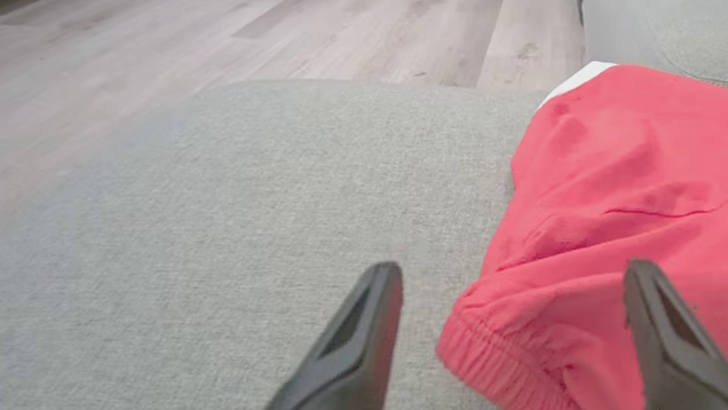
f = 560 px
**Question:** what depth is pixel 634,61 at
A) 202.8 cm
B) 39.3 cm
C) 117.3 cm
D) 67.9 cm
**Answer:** D

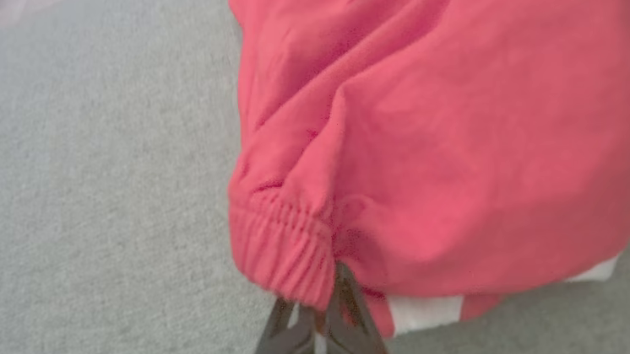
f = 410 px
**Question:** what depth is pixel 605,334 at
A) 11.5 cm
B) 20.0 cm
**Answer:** A

